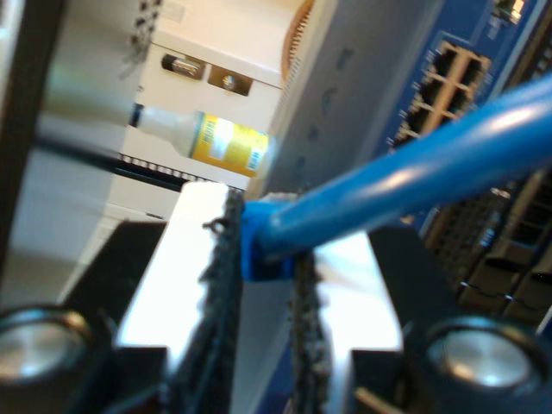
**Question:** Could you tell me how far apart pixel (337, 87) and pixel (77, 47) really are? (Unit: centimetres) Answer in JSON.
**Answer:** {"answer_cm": 17.7}

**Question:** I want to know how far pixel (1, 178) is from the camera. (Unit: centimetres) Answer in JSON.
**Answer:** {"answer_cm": 22.6}

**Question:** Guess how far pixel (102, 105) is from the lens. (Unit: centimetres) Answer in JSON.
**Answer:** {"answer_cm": 38.8}

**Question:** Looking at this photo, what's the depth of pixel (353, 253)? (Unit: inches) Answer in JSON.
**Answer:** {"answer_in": 3.4}

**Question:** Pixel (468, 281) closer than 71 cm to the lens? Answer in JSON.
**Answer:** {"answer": true}

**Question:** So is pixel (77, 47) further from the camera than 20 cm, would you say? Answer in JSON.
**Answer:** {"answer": true}

